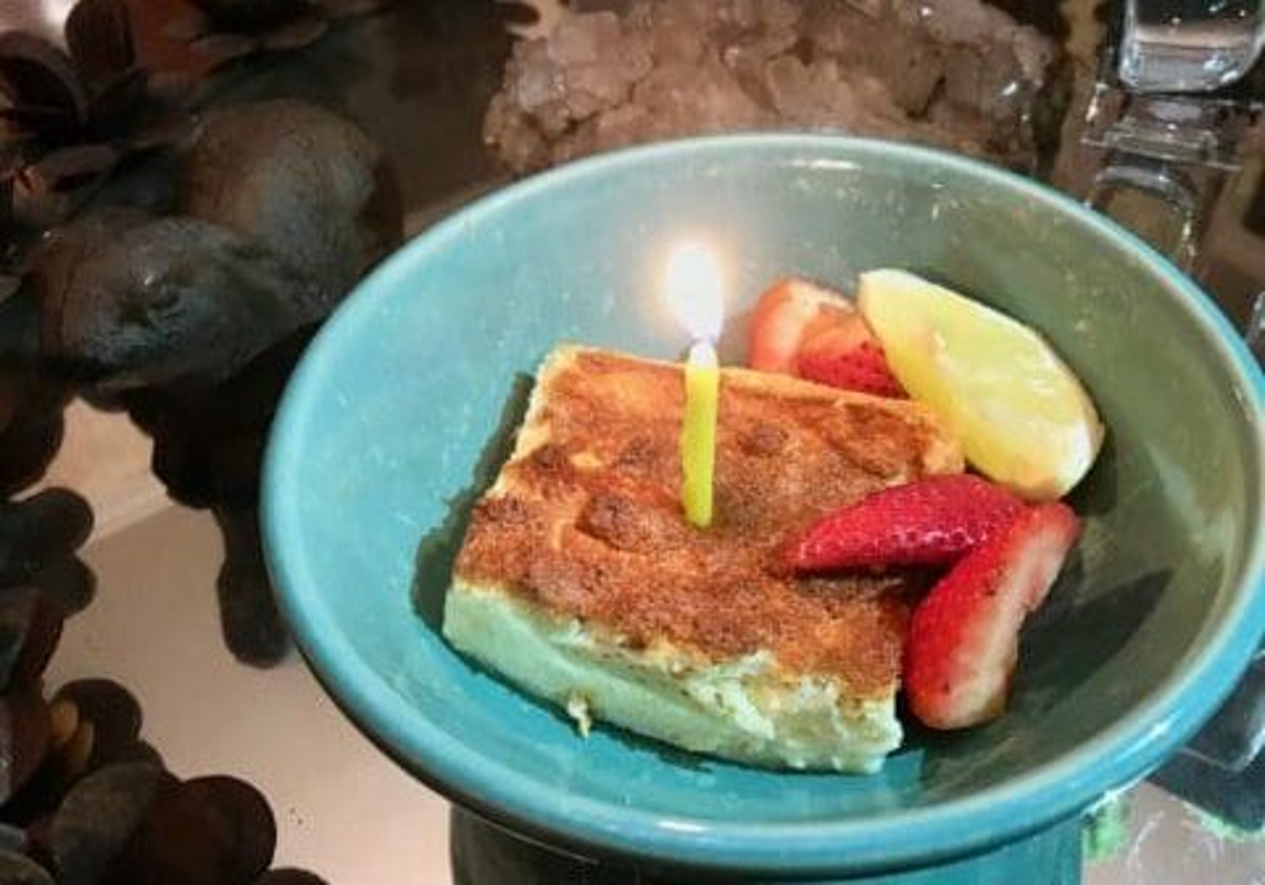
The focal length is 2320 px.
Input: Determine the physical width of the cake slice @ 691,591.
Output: 6.1 cm
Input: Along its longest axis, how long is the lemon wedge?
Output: 5.2 cm
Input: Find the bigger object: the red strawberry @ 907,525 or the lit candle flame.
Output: the red strawberry
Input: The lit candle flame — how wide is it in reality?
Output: 1.0 cm
